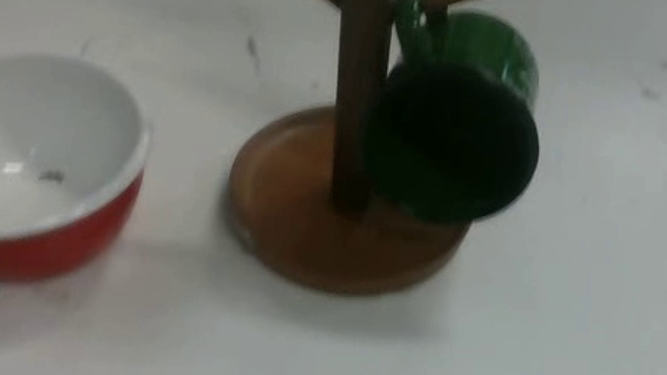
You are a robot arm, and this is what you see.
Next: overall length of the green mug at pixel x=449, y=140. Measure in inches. 4.3 inches
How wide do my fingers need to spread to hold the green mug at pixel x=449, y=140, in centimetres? 7.7 centimetres
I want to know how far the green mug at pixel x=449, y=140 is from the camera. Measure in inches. 18.0 inches
